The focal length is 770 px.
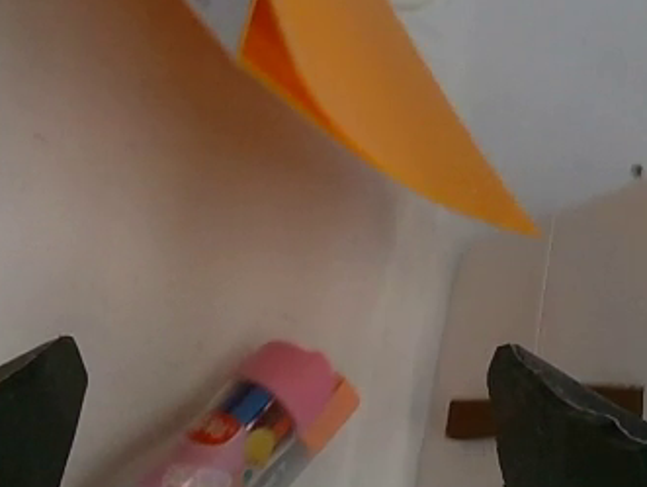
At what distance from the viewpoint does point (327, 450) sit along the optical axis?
39.6cm

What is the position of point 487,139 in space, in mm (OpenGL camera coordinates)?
(113, 71, -534)

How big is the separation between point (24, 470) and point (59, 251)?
0.781 ft

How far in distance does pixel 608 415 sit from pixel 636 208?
0.305 m

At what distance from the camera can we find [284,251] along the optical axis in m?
0.413

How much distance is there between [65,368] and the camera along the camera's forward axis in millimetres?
141

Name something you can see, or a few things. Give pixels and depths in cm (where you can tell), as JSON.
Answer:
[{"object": "booklet", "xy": [335, 32]}, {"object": "tube", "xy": [227, 468], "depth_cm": 31.7}]

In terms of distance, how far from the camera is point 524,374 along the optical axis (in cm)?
12.9

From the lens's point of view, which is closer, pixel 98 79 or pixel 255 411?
pixel 255 411

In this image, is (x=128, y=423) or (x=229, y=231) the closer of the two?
(x=128, y=423)

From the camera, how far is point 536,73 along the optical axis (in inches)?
23.05

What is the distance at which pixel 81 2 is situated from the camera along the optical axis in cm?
38.3

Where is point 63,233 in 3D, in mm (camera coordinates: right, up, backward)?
(-118, 4, -347)

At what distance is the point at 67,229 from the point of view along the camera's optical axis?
34.9 centimetres

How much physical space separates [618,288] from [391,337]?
129mm

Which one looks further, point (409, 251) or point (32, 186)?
point (409, 251)

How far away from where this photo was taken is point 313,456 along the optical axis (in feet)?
1.232

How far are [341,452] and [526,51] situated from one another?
34.6cm
